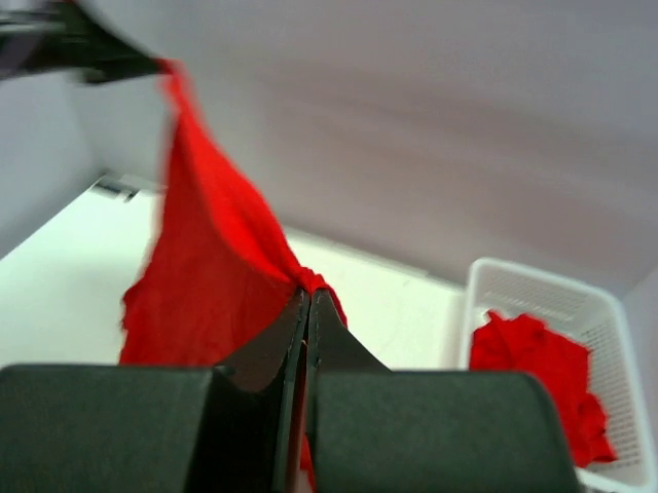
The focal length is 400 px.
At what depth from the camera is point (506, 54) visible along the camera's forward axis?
538mm

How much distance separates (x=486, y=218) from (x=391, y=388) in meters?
0.750

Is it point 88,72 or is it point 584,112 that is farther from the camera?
point 584,112

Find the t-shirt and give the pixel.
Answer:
(206,277)

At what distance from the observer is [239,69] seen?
692mm

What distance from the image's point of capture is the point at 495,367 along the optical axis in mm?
648

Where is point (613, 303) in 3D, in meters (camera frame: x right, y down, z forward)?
(0.500, 0.089, 0.701)

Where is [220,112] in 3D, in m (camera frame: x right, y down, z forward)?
(-0.209, -0.269, 0.768)

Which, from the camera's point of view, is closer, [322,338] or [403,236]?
[322,338]

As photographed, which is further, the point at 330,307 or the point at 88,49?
the point at 88,49

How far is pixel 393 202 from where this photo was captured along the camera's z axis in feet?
2.546

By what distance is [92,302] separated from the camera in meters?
0.752

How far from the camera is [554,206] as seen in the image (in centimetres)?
66.4

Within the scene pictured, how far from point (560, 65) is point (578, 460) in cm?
54.0

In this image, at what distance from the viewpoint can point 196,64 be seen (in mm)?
713

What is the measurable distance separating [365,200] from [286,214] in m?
0.197

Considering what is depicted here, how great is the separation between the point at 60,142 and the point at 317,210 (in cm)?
59.5

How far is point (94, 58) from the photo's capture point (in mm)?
451
